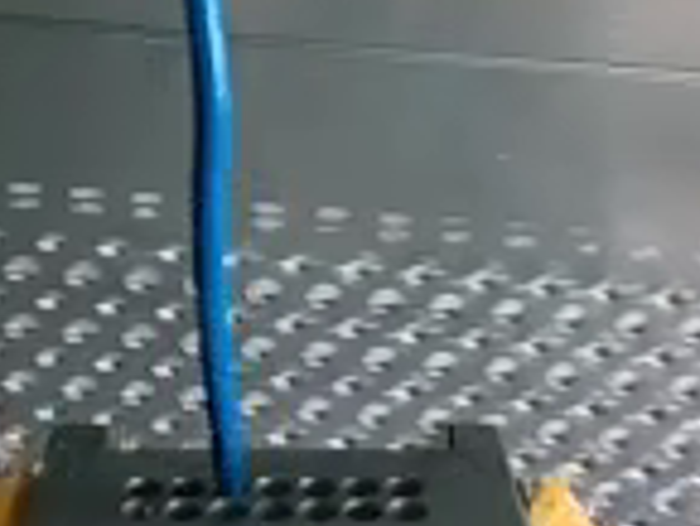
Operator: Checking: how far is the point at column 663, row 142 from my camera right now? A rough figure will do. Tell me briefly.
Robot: Around 46cm.
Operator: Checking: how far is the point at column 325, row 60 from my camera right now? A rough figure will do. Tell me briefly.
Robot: Around 46cm.
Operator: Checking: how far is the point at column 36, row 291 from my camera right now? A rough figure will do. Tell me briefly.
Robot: Around 48cm.
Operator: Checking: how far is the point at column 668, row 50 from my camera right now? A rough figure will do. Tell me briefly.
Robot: Around 45cm.
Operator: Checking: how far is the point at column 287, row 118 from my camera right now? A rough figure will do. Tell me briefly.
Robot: Around 46cm.
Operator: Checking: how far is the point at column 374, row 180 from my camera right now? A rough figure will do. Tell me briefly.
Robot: Around 47cm.
